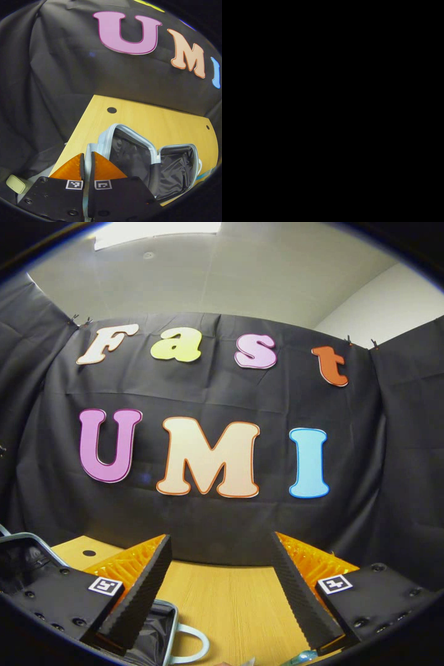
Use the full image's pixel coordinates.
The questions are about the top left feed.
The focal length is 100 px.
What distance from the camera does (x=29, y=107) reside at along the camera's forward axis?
47.3cm

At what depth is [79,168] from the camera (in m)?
0.09

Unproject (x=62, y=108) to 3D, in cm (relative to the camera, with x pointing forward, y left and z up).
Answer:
(68.5, 36.2, 2.2)

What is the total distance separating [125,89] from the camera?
22.16 inches

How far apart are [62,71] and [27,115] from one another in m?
0.40

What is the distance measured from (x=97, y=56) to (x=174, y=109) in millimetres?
639

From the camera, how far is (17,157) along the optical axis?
0.38 m

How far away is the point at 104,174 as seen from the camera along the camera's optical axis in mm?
80

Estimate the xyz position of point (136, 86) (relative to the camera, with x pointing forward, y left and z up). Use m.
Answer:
(0.537, -0.151, 0.154)

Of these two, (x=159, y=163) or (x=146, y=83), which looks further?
(x=146, y=83)

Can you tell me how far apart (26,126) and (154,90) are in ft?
2.80

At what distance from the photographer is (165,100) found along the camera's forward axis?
57.8cm

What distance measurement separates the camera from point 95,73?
0.50 m

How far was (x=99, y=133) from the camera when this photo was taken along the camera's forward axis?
397 millimetres

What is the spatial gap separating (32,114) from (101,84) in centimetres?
50.8

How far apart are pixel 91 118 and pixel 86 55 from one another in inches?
14.43

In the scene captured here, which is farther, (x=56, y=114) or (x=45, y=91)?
(x=56, y=114)

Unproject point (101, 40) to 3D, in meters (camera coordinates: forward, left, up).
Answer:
(0.350, 0.019, 0.379)

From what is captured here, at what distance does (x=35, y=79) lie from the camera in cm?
46.2

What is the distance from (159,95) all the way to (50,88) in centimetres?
71.1
